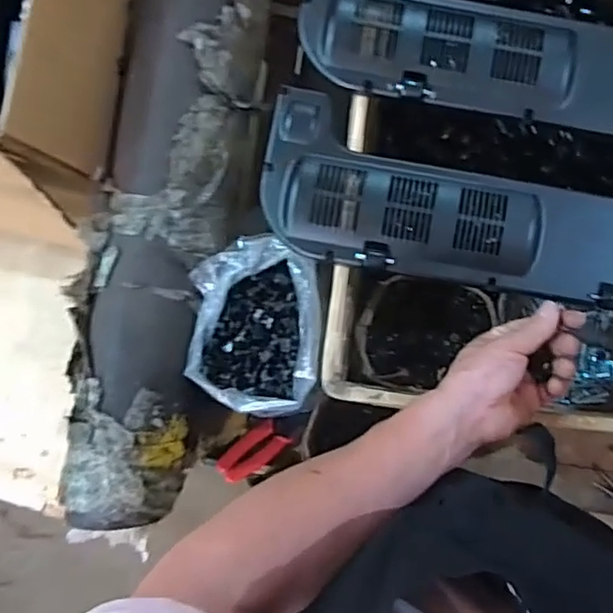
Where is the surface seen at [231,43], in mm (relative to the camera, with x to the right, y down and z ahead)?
(-70, -265, 657)

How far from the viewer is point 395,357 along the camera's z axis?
731mm

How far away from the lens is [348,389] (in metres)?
0.621

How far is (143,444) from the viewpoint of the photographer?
65.3cm

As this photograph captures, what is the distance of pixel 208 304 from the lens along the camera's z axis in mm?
649

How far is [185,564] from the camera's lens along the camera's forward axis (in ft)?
1.443

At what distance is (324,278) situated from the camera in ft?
2.085

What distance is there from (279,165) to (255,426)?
36.6 cm

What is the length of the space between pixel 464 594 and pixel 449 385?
0.195 meters

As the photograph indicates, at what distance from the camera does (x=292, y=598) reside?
42.8 centimetres

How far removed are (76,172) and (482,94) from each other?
40.4 centimetres

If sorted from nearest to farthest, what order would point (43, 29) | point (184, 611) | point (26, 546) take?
point (184, 611) < point (43, 29) < point (26, 546)

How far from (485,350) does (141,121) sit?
1.368 feet

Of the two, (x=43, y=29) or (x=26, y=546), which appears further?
(x=26, y=546)

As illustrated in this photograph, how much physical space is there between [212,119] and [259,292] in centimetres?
17.9

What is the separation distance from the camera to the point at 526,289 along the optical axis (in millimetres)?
577

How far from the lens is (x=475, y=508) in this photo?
0.442 m

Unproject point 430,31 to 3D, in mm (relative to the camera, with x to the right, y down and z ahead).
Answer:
(123, -268, 595)

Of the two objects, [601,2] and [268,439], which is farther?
[268,439]

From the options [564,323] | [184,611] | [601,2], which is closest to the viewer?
[184,611]

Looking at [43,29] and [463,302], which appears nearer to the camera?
[43,29]

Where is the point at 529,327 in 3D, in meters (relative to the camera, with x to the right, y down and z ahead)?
(0.203, 0.019, 0.531)

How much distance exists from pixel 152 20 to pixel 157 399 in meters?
0.381
